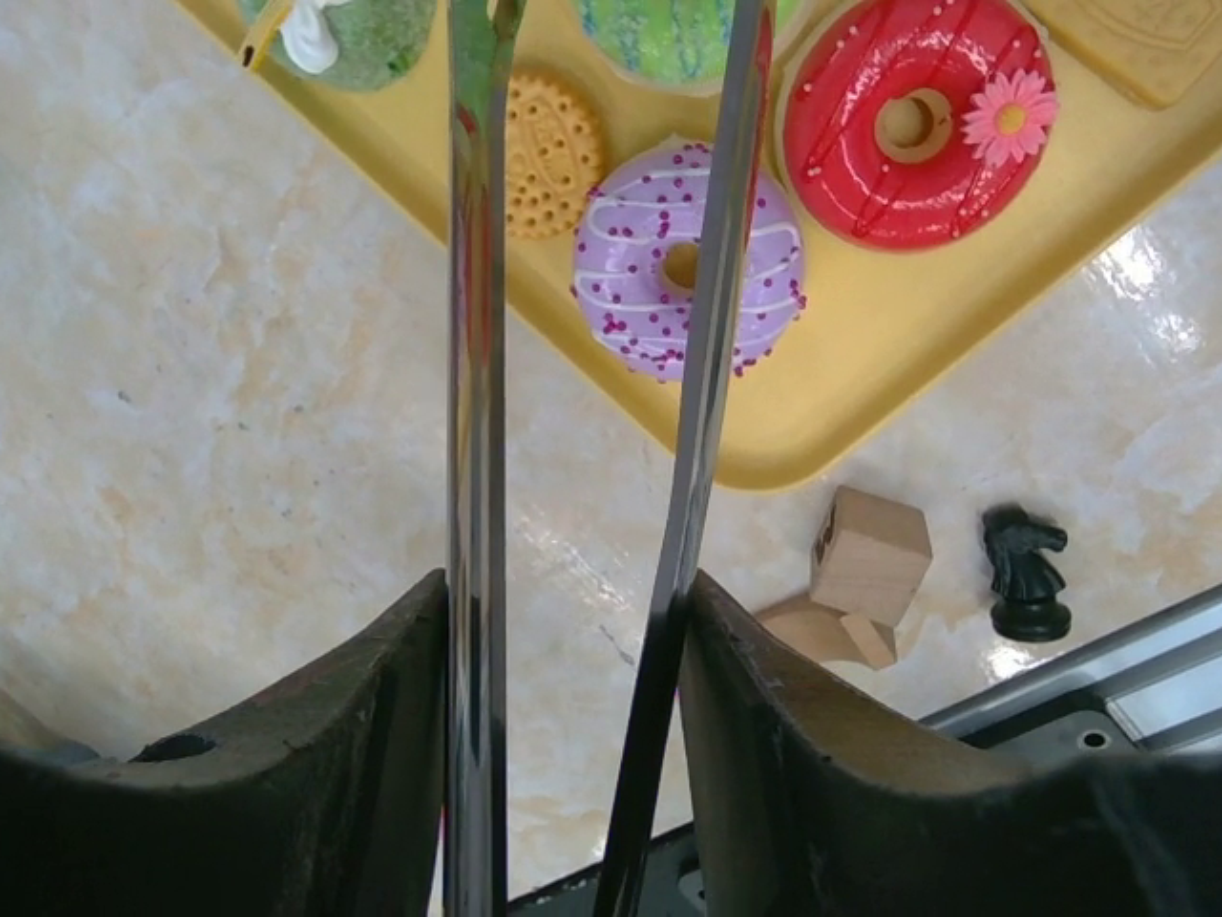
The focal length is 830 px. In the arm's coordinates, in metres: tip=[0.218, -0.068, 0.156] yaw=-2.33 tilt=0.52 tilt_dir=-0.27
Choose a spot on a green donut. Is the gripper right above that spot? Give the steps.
Green donut: at (367, 62)
Going straight down, the gripper lands at: (671, 387)
Offset right in the picture ≈ -0.093 m
Offset up in the picture ≈ 0.088 m
Picture right, in the arm's axes = (cos(yaw), sin(yaw)) = (cos(-2.33), sin(-2.33)) = (-0.688, -0.725)
Picture up, in the arm's axes = (-sin(yaw), cos(yaw)) = (0.725, -0.688)
Move = offset right · picture right + offset up · picture up = -0.093 · (-0.688, -0.725) + 0.088 · (0.725, -0.688) = (0.128, 0.007) m
Goal = tip + move = (0.218, -0.068) + (0.128, 0.007) = (0.346, -0.061) m
Distance to move = √(0.128² + 0.007²) = 0.128 m
Lined up (within 0.02 m)? 0.128 ≥ 0.02, so no
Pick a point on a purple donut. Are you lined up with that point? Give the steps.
Purple donut: at (642, 214)
Going straight down, the gripper lands at: (671, 387)
Offset right in the picture ≈ -0.010 m
Offset up in the picture ≈ 0.050 m
Picture right, in the arm's axes = (cos(yaw), sin(yaw)) = (cos(-2.33), sin(-2.33)) = (-0.688, -0.725)
Picture up, in the arm's axes = (-sin(yaw), cos(yaw)) = (0.725, -0.688)
Move = offset right · picture right + offset up · picture up = -0.010 · (-0.688, -0.725) + 0.050 · (0.725, -0.688) = (0.043, -0.027) m
Goal = tip + move = (0.218, -0.068) + (0.043, -0.027) = (0.261, -0.095) m
Distance to move = √(0.043² + (-0.027)²) = 0.051 m
Lined up (within 0.02 m)? 0.051 ≥ 0.02, so no
